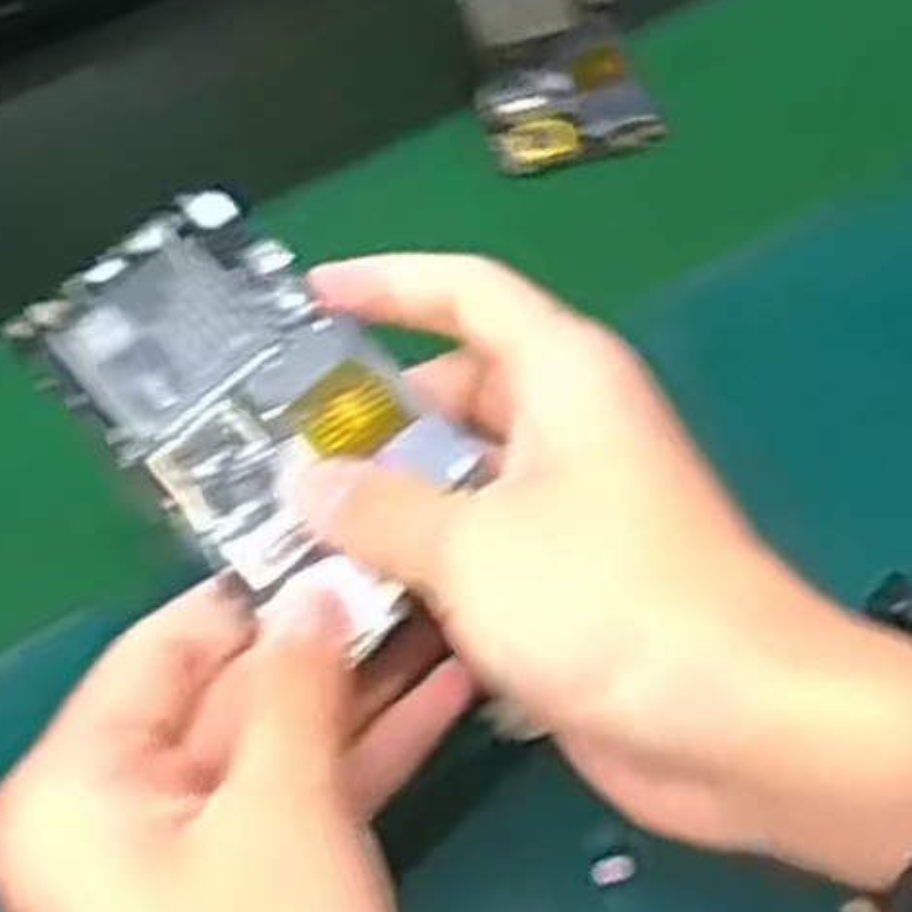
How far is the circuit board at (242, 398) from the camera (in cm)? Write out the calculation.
Endpoints: (71, 276), (410, 618)
Physical span ~ 11.9 cm
Span in pixels = sqrt((410 - 71)**2 + (618 - 276)**2) = 482 px
Focal length ~ 1540 px
Depth = focal length * physical span / span in pixels = 1540 * 11.9 / 482 = 38.0 cm
